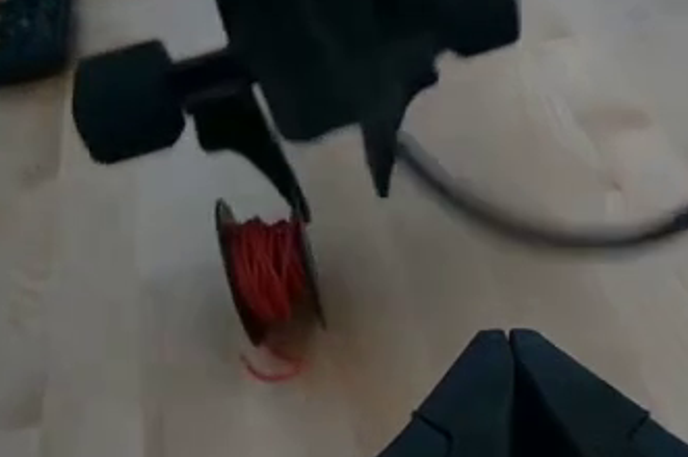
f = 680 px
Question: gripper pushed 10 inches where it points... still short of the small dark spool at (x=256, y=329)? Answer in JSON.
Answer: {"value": false}

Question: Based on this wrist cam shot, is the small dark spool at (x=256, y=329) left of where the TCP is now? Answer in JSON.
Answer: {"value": true}

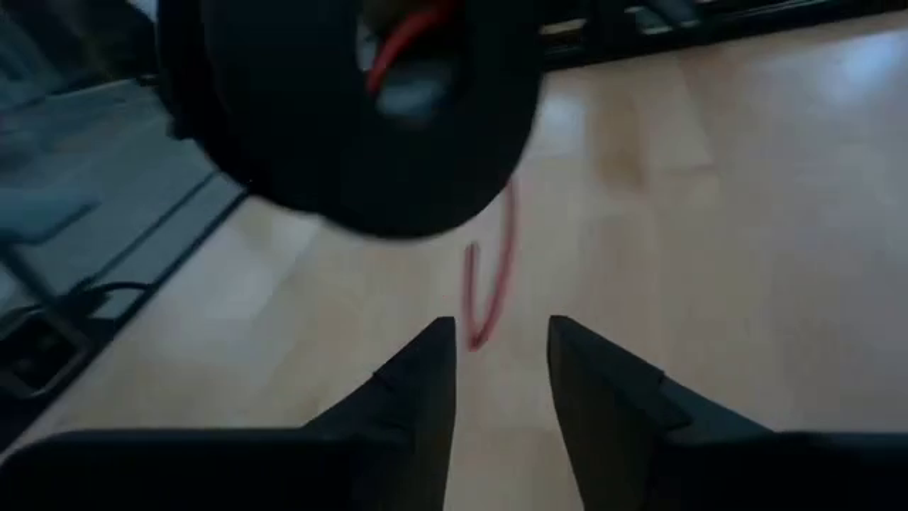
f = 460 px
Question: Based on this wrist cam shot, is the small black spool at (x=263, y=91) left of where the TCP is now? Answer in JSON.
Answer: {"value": true}

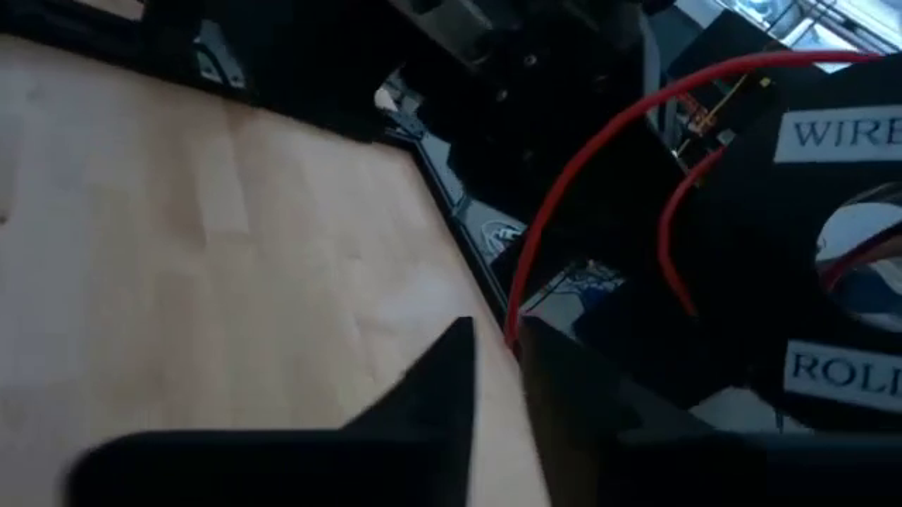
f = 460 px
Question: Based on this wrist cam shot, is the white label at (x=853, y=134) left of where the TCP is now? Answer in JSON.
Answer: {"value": false}

